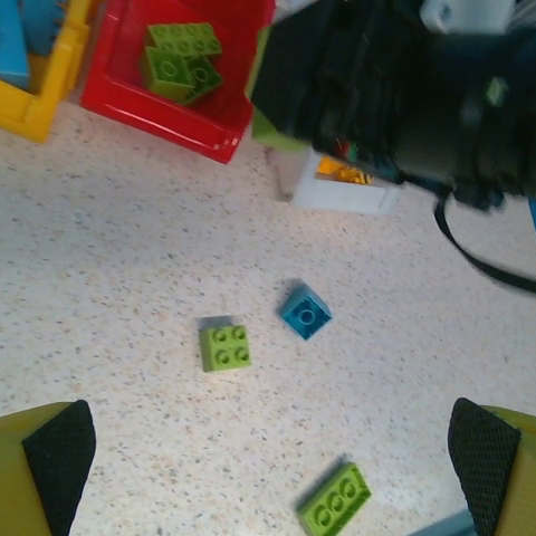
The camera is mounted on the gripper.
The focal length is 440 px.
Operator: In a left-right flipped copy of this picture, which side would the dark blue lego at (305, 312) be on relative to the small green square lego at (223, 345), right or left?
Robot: left
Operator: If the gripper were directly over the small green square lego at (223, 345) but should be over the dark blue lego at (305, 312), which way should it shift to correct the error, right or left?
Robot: right
